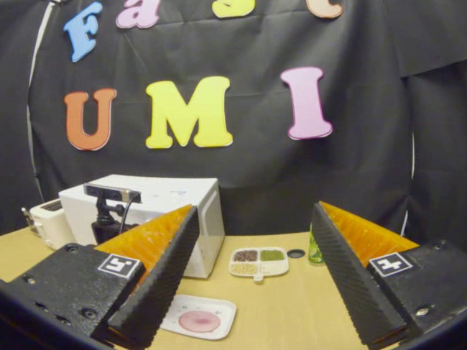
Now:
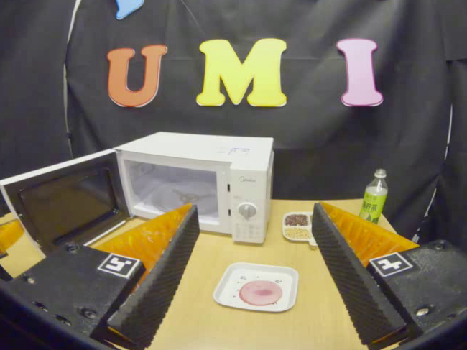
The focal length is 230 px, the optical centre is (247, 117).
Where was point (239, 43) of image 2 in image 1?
[183, 83]
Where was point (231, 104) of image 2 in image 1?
[179, 146]
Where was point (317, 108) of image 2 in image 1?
[264, 144]
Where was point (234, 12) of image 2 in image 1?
[178, 51]
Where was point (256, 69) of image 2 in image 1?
[201, 109]
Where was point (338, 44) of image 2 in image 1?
[282, 75]
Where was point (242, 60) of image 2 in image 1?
[187, 101]
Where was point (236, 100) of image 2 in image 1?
[183, 141]
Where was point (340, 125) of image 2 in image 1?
[290, 159]
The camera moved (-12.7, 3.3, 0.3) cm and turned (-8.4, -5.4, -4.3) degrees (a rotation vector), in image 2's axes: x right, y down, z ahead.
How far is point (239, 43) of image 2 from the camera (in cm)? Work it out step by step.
Match in image 1: (183, 83)
Lens distortion: too large to triangulate
Depth by eye ~ 87.5 cm
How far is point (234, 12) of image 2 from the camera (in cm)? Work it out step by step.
Match in image 1: (178, 51)
Lens distortion: too large to triangulate
Depth by eye ~ 87.2 cm
